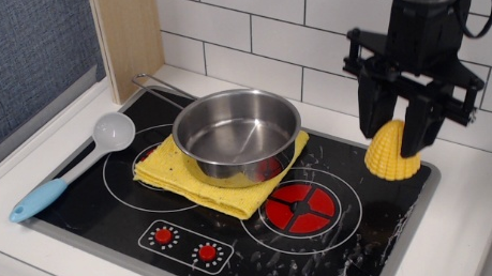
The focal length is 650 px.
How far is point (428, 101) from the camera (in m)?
0.407
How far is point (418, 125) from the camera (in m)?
0.421
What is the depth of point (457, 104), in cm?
40.7
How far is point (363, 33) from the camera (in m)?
0.442
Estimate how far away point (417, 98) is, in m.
0.412
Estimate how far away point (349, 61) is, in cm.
45.3
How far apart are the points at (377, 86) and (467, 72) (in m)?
0.060
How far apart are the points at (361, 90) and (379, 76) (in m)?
0.016
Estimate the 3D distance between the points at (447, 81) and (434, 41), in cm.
2.7
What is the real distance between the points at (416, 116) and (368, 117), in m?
0.042
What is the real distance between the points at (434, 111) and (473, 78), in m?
0.031
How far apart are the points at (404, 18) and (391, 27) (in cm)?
1.2
